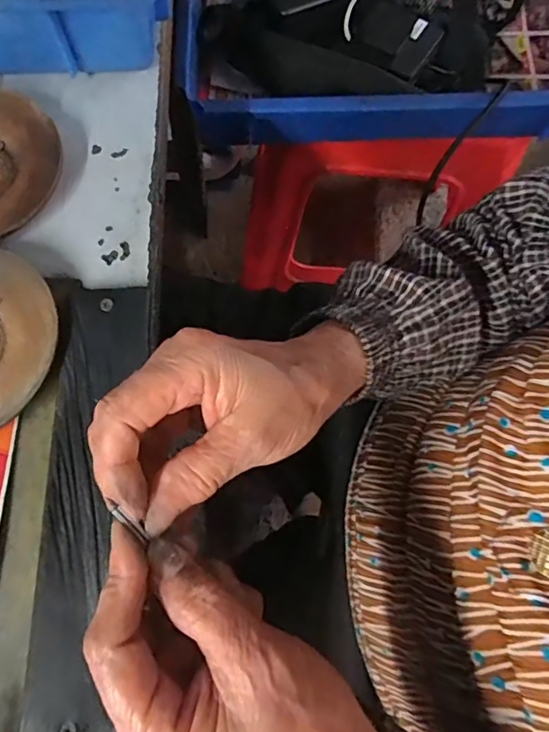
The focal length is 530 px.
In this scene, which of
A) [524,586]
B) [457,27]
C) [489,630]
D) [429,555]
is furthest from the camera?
[457,27]

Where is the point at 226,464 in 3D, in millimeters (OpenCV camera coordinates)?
(-21, 38, 214)

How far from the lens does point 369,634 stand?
37.4cm

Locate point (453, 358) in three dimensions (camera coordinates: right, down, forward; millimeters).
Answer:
(99, -7, 314)

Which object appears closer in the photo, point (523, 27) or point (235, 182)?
point (523, 27)

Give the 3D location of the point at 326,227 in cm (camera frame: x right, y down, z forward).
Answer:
(10.0, -29.3, 108.9)

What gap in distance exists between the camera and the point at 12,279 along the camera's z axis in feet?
0.96

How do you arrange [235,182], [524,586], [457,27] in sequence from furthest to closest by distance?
[235,182] > [457,27] > [524,586]

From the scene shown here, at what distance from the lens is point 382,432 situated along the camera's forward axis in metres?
0.40

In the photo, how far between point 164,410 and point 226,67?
483mm

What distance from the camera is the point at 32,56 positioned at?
32.8 cm

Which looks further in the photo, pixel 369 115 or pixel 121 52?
pixel 369 115

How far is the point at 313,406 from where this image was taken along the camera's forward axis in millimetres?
237

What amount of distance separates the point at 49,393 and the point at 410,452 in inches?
8.96

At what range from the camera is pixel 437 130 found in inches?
20.67

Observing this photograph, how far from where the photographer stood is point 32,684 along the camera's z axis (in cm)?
24.9

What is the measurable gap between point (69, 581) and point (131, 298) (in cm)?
15.3

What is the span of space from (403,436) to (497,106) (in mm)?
325

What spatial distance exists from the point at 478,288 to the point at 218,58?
0.40m

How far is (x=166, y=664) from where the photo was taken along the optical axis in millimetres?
208

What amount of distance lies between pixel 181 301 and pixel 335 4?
347mm

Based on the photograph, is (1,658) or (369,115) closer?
(1,658)

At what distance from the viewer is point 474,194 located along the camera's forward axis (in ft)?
2.08
